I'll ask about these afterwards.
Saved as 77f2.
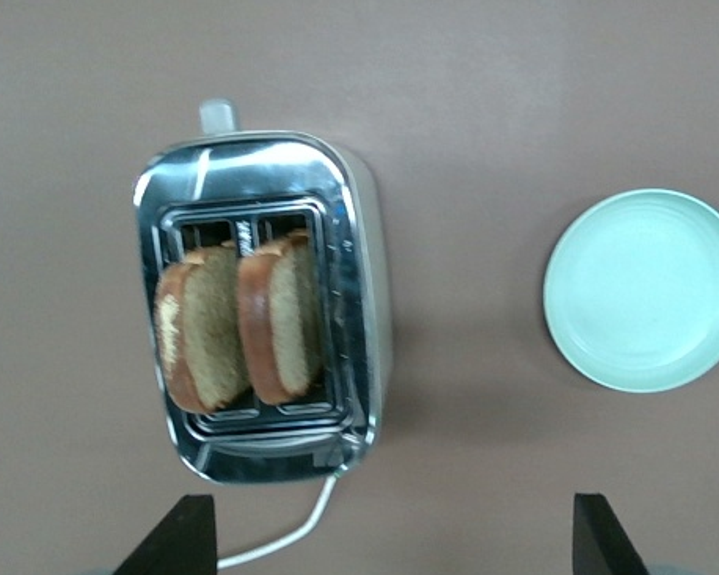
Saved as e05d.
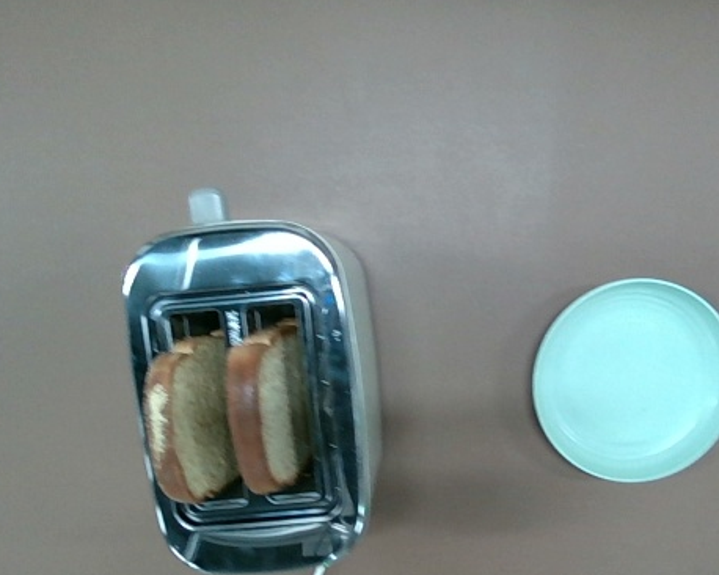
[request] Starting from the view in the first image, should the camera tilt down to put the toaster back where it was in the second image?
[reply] No.
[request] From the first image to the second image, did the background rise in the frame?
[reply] No.
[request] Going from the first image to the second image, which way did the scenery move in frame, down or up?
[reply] Down.
